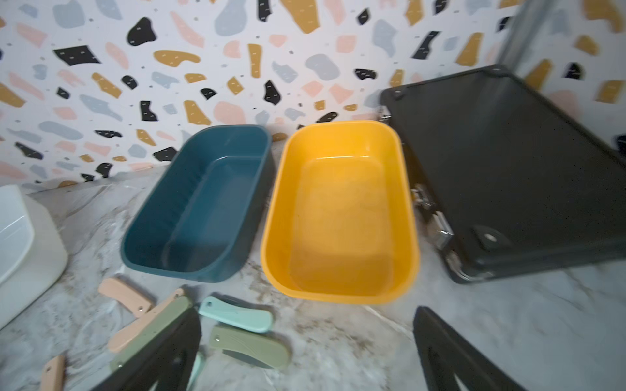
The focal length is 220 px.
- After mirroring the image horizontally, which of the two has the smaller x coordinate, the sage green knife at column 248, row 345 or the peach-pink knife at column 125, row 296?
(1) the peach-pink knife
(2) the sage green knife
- (2) the sage green knife
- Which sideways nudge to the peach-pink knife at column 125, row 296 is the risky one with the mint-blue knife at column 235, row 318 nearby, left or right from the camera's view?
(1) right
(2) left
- (1) right
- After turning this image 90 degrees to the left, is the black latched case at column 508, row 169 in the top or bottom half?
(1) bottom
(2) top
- (2) top
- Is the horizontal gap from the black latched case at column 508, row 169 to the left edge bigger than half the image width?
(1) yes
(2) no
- (1) yes
